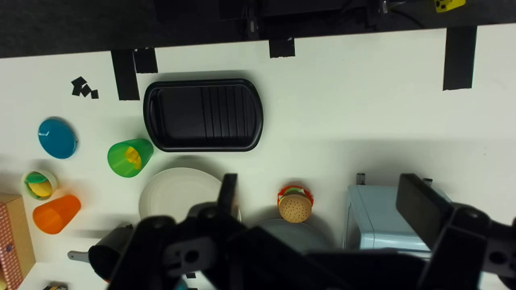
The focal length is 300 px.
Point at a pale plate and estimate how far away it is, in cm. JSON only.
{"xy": [181, 193], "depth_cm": 70.9}
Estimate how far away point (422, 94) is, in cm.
57.1
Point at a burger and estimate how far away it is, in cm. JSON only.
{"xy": [296, 207], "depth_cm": 61.9}
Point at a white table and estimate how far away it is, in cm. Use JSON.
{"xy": [375, 89], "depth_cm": 57.9}
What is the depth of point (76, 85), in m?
0.663
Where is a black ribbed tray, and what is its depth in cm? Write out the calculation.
Pixel: (203, 114)
Edge pixels: (143, 115), (263, 114)
Span in the image = √((263 - 143)² + (115 - 114)²) = 120 px
Actual span ≈ 25.6 cm
Distance from the camera = focal length × actual span / span in the image = 300 × 25.6 / 120 = 64.0 cm
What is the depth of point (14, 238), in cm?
76.3
